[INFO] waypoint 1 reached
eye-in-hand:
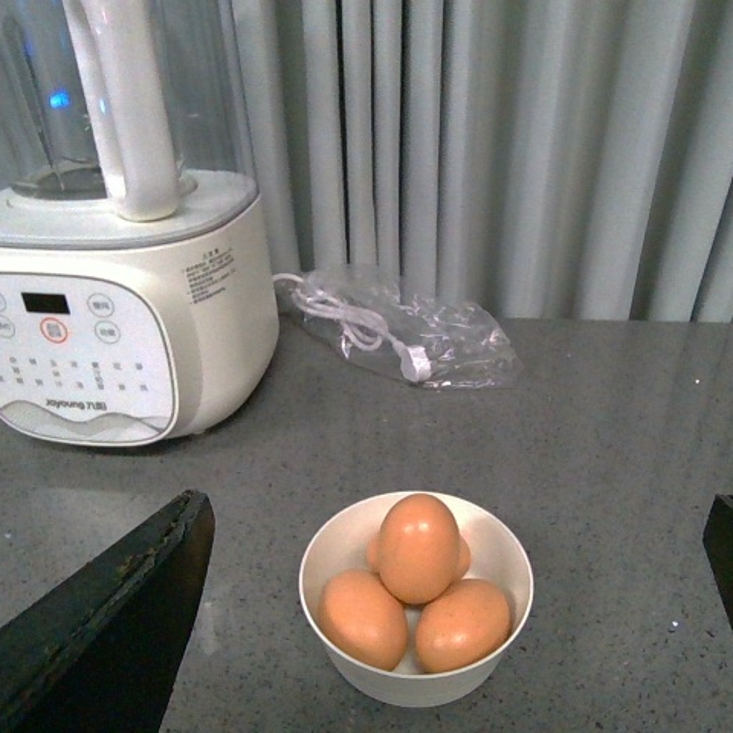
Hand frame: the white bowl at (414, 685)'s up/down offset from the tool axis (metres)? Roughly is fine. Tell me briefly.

You need 0.18 meters down.

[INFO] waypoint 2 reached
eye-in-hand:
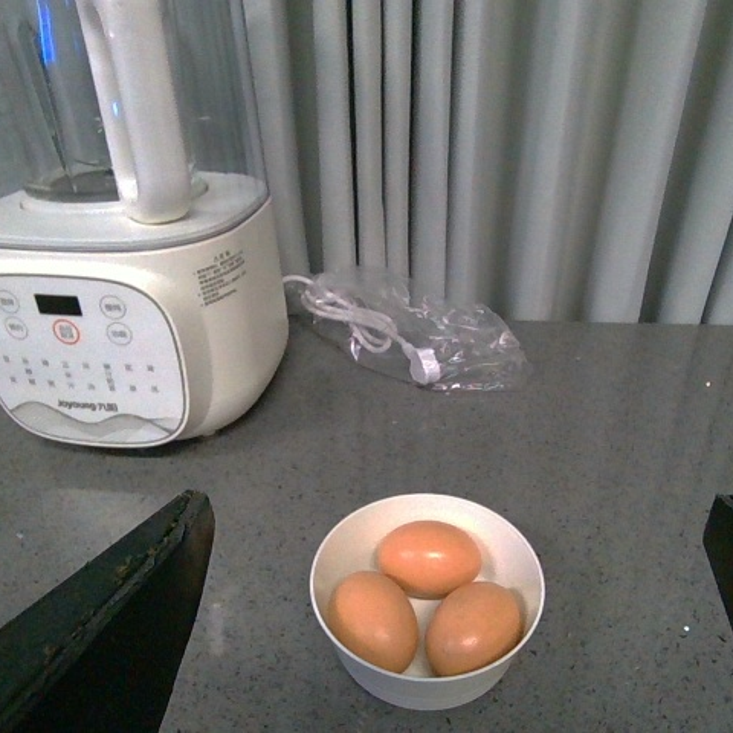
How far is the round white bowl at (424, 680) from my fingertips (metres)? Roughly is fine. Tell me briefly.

The gap is 0.19 meters.

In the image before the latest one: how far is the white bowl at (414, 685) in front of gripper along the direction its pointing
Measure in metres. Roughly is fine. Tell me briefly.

0.09 meters forward.

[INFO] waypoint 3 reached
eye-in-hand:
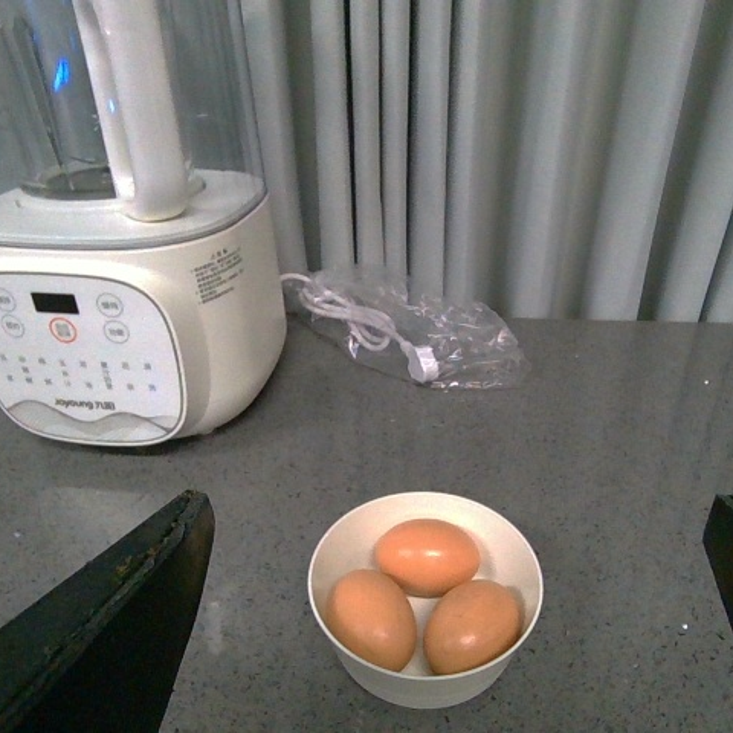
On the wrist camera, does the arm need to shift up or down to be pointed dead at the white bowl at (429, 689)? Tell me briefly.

Shift down.

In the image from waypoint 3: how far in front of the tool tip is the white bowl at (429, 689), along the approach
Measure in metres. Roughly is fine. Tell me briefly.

About 0.09 meters along the axis.

